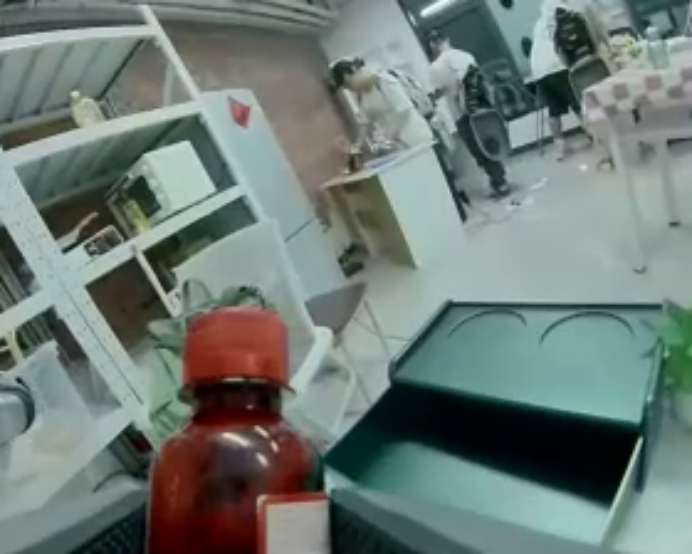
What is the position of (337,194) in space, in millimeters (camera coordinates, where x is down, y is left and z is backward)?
(-734, 63, -3331)

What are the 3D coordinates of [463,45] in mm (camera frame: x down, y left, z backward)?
(-2685, -1481, -4168)

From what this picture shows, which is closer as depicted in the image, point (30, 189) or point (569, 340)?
point (569, 340)

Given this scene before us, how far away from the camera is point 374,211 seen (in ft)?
9.266

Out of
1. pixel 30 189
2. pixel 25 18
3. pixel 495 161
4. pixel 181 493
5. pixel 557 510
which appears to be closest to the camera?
pixel 181 493

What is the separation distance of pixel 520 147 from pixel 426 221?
2584mm

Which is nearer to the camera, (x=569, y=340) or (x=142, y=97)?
(x=569, y=340)

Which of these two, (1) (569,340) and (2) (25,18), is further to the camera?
(2) (25,18)

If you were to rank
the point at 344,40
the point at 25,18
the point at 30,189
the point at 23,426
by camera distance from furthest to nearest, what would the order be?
the point at 344,40 > the point at 25,18 > the point at 30,189 > the point at 23,426

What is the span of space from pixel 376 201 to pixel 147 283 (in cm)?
165.7

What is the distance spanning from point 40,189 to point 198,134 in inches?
30.37

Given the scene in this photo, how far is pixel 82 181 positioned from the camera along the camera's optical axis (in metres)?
1.479

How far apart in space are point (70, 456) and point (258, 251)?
78.6cm

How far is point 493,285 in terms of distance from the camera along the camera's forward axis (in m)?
2.017

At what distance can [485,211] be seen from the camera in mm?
3085

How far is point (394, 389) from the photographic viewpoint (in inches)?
15.51

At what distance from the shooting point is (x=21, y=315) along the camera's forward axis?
716 mm

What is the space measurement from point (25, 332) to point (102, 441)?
0.691 meters

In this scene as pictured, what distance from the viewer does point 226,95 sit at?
5.736 ft

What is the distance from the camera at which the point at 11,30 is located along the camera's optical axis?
1.310m

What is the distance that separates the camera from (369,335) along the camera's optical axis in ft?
6.707

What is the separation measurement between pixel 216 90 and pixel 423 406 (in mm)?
2986

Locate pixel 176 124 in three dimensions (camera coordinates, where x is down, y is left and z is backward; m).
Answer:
(-0.747, 0.770, -1.592)
